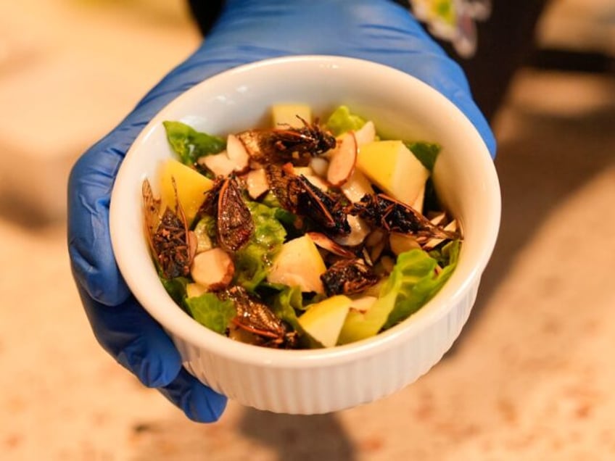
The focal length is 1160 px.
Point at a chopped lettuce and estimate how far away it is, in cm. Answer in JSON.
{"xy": [402, 293], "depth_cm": 28.1}
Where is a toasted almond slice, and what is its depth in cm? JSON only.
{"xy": [343, 160], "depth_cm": 30.5}
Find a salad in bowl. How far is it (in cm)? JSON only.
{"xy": [299, 227], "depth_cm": 30.0}
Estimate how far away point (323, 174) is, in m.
0.311
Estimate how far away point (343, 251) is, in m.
0.290
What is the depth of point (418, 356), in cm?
27.6
